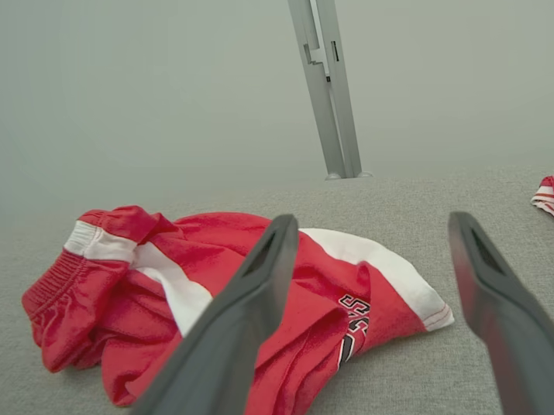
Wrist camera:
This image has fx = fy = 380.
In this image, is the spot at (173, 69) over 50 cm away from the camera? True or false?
true

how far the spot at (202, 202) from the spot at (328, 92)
Close to 35.6 cm.

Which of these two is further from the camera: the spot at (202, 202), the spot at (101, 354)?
That would be the spot at (202, 202).

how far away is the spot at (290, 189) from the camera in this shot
It's about 48.5 cm away.

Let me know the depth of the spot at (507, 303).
The camera is 7.1 cm from the spot at (507, 303).

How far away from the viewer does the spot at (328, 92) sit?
About 72.6 cm.

